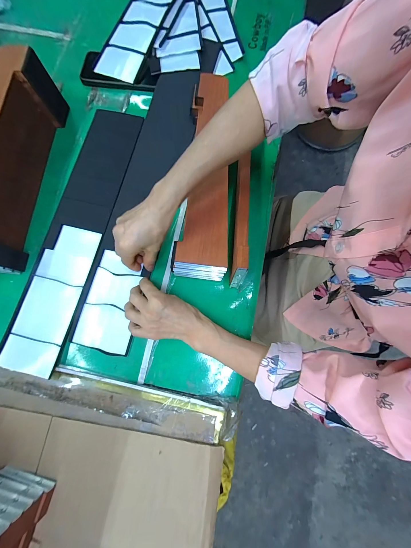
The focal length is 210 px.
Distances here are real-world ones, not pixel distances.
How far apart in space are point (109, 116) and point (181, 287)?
0.37 meters

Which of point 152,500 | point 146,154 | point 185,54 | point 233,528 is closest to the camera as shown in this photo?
point 152,500

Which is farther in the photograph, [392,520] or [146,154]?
[392,520]

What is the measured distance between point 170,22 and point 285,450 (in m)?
1.41

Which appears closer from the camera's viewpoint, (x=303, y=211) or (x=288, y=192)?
(x=303, y=211)

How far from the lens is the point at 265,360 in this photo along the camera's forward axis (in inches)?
9.88

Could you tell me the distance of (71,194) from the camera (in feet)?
1.26

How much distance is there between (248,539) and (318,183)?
5.583 ft

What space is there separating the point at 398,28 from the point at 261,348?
30.2 centimetres

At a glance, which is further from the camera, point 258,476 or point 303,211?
point 258,476

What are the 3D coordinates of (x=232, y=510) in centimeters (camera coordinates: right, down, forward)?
(11.2, 98.1, 78.2)

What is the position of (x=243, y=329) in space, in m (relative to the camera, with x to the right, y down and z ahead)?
(0.061, 0.091, 0.325)

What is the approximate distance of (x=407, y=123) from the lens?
0.577ft

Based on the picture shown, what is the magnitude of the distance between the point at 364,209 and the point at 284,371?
0.19 meters

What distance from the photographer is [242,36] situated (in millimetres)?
486

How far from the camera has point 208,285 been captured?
0.35m

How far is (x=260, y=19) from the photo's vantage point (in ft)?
1.65

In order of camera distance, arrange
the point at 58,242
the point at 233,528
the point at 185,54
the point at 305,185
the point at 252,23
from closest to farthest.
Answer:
the point at 58,242 < the point at 185,54 < the point at 252,23 < the point at 233,528 < the point at 305,185

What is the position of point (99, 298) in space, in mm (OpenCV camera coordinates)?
(-175, 44, 335)

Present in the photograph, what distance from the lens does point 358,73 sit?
0.19 m

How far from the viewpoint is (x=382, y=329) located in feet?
0.63

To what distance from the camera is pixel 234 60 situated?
0.47 m

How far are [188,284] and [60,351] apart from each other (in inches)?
8.87
